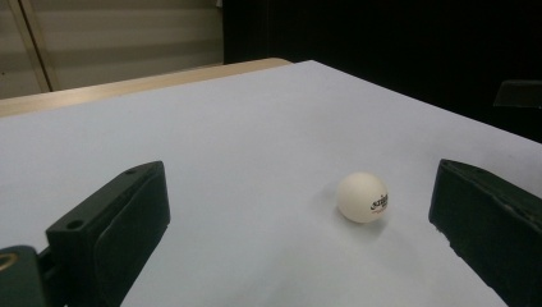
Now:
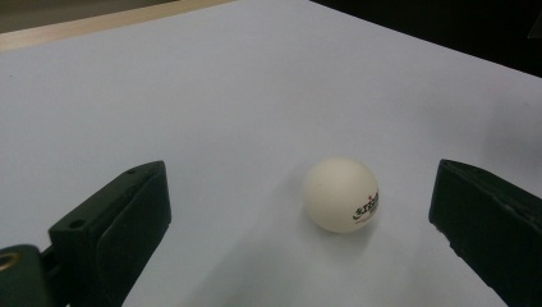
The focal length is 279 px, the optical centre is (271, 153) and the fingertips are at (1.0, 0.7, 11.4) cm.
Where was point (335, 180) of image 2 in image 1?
[358, 184]
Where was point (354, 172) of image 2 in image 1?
[371, 180]
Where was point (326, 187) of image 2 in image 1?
[352, 188]
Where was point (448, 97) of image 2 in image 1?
[445, 145]
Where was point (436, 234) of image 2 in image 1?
[436, 234]
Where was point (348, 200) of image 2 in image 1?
[367, 196]
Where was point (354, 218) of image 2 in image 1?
[371, 208]
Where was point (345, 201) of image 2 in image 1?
[365, 196]
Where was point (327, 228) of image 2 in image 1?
[351, 218]
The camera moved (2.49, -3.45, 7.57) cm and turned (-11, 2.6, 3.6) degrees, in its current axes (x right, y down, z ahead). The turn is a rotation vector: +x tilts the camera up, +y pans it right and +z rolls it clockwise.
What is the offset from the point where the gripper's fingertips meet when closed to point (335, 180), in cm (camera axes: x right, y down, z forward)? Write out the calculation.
Same point in image 1: (358, 184)
Lens distortion: small
Corrected for the turn = (358, 184) rotated by (11, -2.6, -3.6) degrees = (344, 125)
Disparity in y = 125 − 180 = -55 px
Pixels from centre = 125 − 153 = -28 px
Depth = (focal length × move down − pixels from centre × move ahead) ÷ disparity = (279 × (-3.45) − (-28) × 7.57) ÷ (-55) = (-962.55 − (-211.96)) ÷ (-55) = -750.59 ÷ (-55) = 13.6 cm
Right of the camera = (x − centre x) × depth ÷ focal length = (335 − 271) × 13.6 ÷ 279 = 3.1 cm
Down from the camera = (y − centre y) × depth ÷ focal length = (180 − 153) × 13.6 ÷ 279 = 1.3 cm
From the fingertips = (right, down, depth) − fingertips = (3.1, 1.3, 13.6) − (1.0, 0.7, 11.4) = (2.1, 0.6, 2.2) cm
Between the fingers? no
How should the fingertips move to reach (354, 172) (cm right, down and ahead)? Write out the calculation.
Same point in image 1: (371, 180)
Lens distortion: small
Corrected for the turn = (371, 180) rotated by (11, -2.6, -3.6) degrees = (357, 120)
Disparity in y = 120 − 172 = -52 px
Pixels from centre = 120 − 153 = -33 px
Depth = (focal length × move down − pixels from centre × move ahead) ÷ disparity = (279 × (-3.45) − (-33) × 7.57) ÷ (-52) = (-962.55 − (-249.81)) ÷ (-52) = -712.74 ÷ (-52) = 13.7 cm
Right of the camera = (x − centre x) × depth ÷ focal length = (354 − 271) × 13.7 ÷ 279 = 4.1 cm
Down from the camera = (y − centre y) × depth ÷ focal length = (172 − 153) × 13.7 ÷ 279 = 0.9 cm
From the fingertips = (right, down, depth) − fingertips = (4.1, 0.9, 13.7) − (1.0, 0.7, 11.4) = (3.1, 0.2, 2.3) cm
Between the fingers? no
